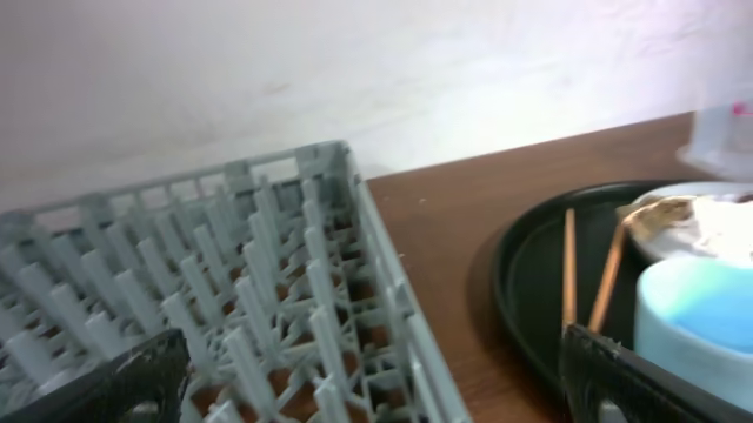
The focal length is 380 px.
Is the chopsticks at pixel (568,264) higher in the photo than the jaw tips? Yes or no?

Yes.

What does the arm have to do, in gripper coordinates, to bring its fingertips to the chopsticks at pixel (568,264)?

Right: 186 mm, down: 136 mm and forward: 239 mm.

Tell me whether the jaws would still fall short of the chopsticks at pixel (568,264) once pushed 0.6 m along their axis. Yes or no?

No.

